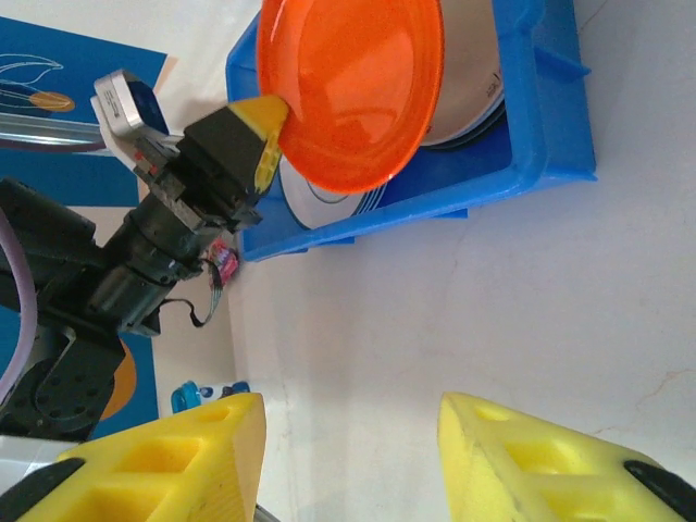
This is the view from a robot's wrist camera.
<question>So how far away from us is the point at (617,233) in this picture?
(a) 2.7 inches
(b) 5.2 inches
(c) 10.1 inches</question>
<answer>c</answer>
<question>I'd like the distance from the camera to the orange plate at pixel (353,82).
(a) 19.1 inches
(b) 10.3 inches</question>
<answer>b</answer>
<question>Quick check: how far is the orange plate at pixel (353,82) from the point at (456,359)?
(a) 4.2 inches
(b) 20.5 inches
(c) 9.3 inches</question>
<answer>c</answer>
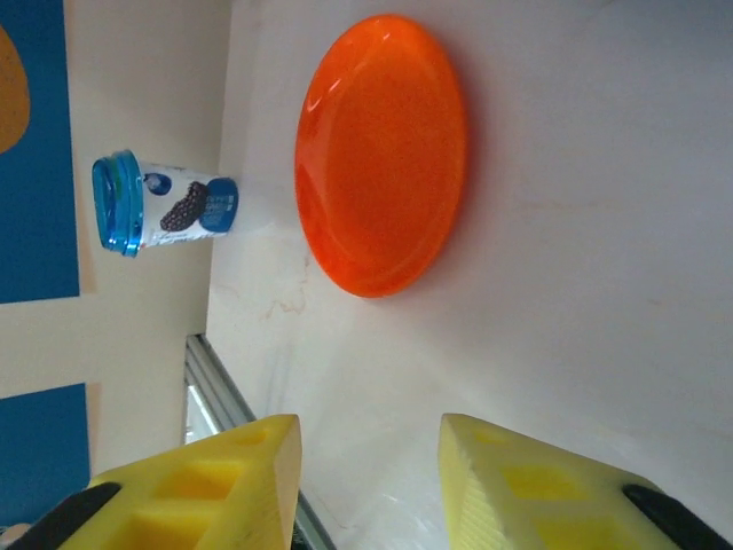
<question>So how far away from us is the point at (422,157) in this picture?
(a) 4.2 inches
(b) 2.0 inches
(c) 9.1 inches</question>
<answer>c</answer>
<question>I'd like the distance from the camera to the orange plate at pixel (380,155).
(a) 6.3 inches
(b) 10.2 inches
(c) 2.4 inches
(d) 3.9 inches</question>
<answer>b</answer>
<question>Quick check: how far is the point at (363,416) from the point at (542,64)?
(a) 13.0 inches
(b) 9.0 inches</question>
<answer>b</answer>
